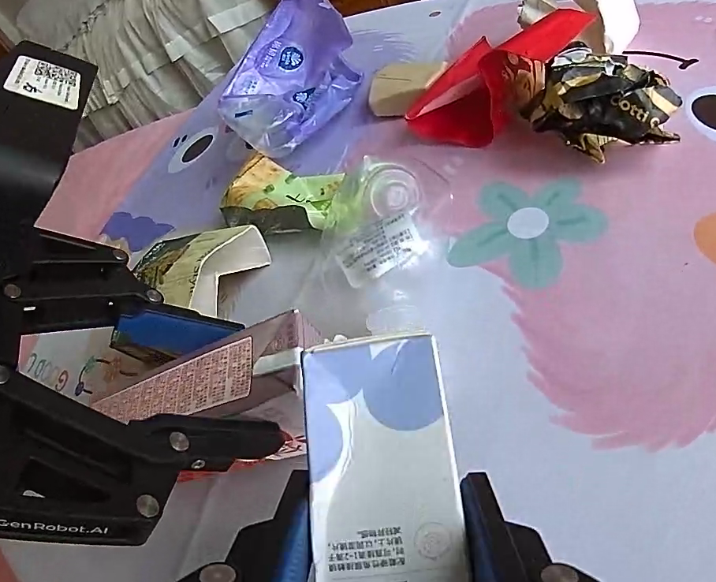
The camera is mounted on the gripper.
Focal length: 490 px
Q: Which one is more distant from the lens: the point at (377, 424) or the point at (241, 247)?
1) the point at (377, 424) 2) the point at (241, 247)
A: 2
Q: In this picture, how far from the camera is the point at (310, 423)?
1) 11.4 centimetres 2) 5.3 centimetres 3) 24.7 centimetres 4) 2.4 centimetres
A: 1
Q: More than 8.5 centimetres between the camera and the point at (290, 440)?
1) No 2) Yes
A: 2
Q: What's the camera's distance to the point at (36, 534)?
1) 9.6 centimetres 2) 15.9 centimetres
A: 1
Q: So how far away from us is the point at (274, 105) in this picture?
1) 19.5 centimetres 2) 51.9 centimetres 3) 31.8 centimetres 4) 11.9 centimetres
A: 3
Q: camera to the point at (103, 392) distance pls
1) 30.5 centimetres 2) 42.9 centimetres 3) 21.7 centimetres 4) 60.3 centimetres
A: 1
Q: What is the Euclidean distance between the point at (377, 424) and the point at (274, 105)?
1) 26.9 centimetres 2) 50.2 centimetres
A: 1
